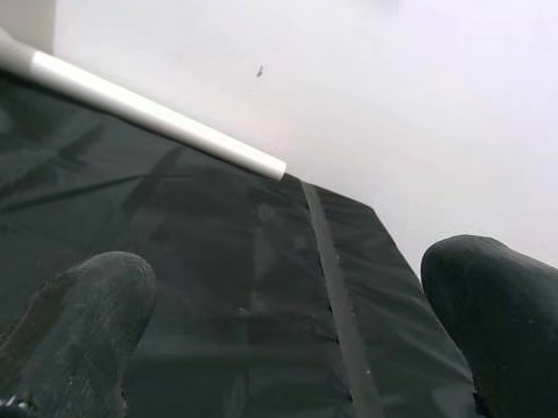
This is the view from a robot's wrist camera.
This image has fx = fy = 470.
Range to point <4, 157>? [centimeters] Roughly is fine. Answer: 34 centimeters.
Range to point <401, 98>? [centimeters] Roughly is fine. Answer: 57 centimeters.
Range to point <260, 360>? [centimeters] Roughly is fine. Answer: 27 centimeters.
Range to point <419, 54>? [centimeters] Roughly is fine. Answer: 55 centimeters.
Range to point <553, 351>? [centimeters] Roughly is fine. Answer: 7 centimeters.
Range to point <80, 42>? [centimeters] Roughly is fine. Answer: 54 centimeters.
